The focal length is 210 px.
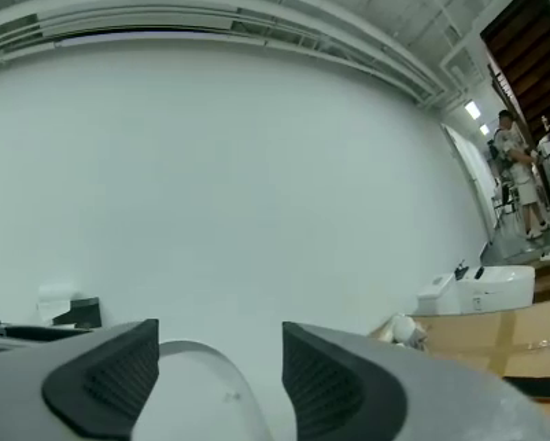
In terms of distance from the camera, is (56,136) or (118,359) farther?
(56,136)

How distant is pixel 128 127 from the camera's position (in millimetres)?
674

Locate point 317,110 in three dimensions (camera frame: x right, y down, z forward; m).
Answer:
(0.308, -0.722, 1.327)

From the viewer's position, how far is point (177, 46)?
38.49 inches

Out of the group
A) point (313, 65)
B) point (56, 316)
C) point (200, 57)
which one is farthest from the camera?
point (313, 65)

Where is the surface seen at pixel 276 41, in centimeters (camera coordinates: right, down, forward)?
(8.4, -127.6, 125.1)

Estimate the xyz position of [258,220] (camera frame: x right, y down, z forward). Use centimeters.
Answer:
(-6.5, 0.0, 83.4)

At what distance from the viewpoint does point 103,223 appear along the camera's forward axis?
0.53 m

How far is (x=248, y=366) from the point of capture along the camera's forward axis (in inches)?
25.13

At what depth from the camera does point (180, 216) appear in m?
0.68

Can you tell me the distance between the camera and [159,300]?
1.842ft

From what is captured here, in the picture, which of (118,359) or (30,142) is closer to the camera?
(118,359)

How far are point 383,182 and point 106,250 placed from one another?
63.18 inches

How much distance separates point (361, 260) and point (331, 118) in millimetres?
931

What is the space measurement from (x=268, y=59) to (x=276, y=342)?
1.73 meters

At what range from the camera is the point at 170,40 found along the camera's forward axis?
97.2cm

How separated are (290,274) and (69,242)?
819 millimetres

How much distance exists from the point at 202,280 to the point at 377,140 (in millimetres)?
1651

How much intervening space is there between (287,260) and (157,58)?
1289 millimetres

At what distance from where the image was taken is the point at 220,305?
656mm

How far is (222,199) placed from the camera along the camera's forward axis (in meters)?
0.78

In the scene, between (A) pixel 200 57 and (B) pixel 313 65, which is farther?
(B) pixel 313 65

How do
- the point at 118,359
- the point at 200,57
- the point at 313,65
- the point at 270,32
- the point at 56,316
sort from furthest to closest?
the point at 313,65
the point at 270,32
the point at 200,57
the point at 56,316
the point at 118,359
